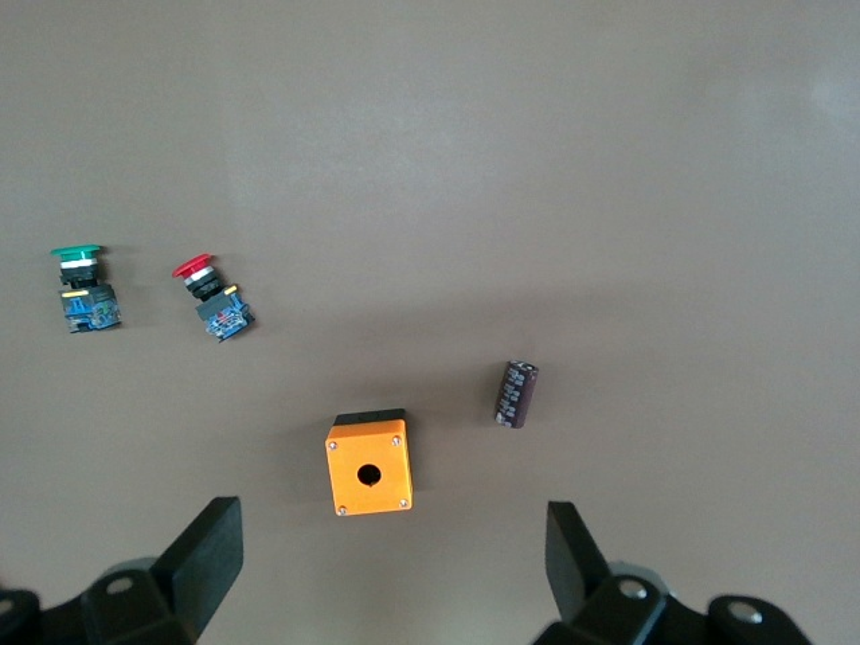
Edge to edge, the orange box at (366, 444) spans 7 cm.
